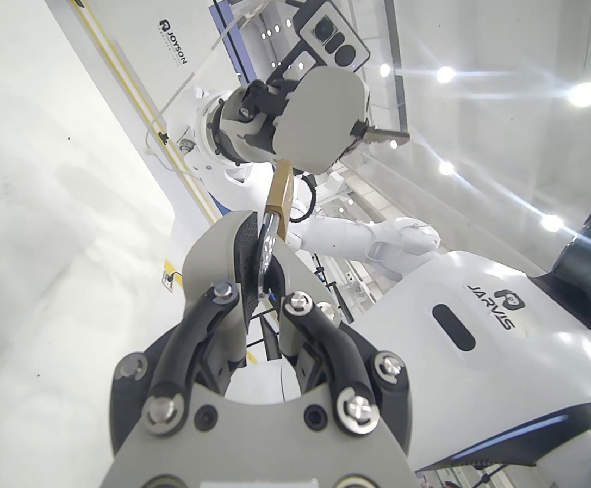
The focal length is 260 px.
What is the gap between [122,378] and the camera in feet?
0.217

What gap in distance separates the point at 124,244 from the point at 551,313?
0.605 meters

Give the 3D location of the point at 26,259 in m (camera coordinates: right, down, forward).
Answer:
(-0.260, 0.015, 0.216)

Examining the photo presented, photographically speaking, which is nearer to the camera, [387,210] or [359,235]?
[359,235]

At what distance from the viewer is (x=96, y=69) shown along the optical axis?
1.968m

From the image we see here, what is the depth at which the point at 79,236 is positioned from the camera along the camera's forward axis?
0.296 m

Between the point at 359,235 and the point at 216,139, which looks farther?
the point at 359,235

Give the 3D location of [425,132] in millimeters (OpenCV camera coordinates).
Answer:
(2227, -1904, 4555)

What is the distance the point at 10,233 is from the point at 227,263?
264 mm

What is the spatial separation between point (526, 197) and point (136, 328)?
4.905 meters

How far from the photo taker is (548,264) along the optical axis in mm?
3966

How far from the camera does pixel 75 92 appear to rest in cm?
39.2

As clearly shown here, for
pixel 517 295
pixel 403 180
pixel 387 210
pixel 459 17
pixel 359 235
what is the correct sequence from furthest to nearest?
pixel 387 210 → pixel 403 180 → pixel 459 17 → pixel 359 235 → pixel 517 295

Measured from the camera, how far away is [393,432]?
64 mm

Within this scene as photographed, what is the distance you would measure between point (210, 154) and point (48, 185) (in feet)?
0.682

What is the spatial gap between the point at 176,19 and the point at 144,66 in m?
0.536

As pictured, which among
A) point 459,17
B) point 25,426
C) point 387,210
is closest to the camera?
point 25,426

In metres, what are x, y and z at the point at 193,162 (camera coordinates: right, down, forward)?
(-0.123, -0.099, 0.301)

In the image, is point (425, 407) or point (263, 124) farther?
point (425, 407)

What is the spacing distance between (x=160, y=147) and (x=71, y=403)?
9.911 feet

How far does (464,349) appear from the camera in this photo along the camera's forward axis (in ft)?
1.129

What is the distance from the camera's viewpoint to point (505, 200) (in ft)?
13.239

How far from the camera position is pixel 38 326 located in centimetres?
20.7
